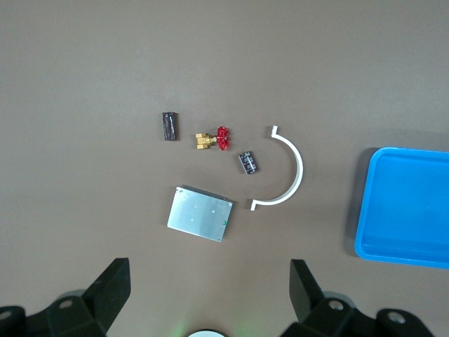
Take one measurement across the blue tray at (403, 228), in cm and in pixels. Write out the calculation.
Real size ≈ 26.1 cm
Edge pixels: (401, 263), (412, 149)
Apparent size = √((412 − 401)² + (263 − 149)²) = 115 px
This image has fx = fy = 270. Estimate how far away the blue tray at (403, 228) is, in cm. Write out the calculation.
Distance from the camera = focal length × real size ÷ apparent size = 270 × 26.1 ÷ 115 = 61.3 cm
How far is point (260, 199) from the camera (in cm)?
64.4
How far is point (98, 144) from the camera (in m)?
0.638
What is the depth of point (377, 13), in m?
0.569
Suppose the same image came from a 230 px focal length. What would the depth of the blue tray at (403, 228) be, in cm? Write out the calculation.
Distance from the camera = focal length × real size ÷ apparent size = 230 × 26.1 ÷ 115 = 52.2 cm
